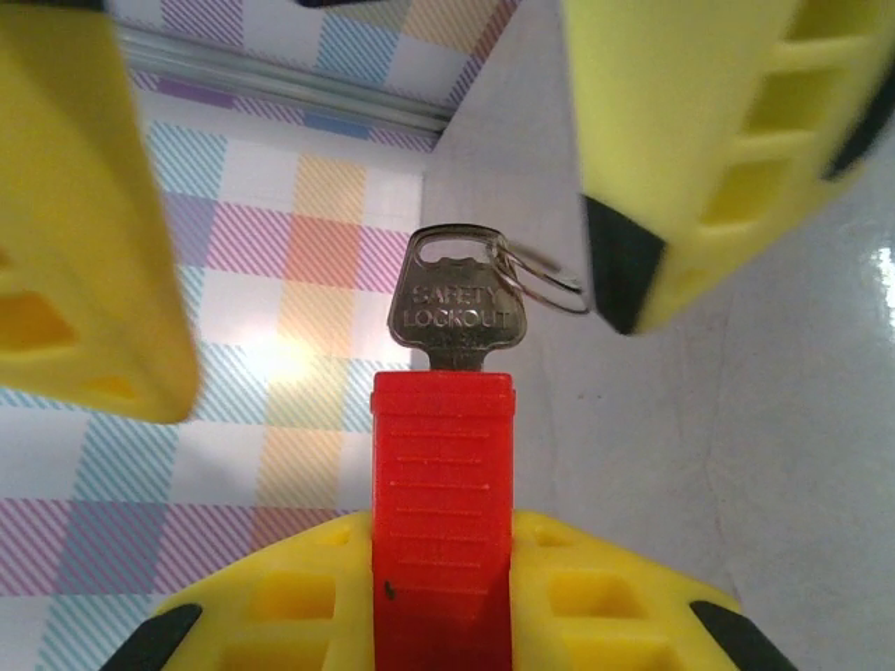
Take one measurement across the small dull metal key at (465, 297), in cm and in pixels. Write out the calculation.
Actual size: about 2.2 cm
Opposite edges: (393, 297), (522, 297)
Size in the image = 522 - 393 = 129 px
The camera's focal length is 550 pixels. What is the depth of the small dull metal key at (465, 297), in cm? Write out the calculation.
Distance = focal length * actual size / size in the image = 550 * 2.2 / 129 = 9.4 cm
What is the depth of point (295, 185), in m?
0.70
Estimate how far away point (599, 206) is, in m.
0.09
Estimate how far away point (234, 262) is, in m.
0.65
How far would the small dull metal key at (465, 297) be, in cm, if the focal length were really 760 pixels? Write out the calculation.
Distance = focal length * actual size / size in the image = 760 * 2.2 / 129 = 13.0 cm
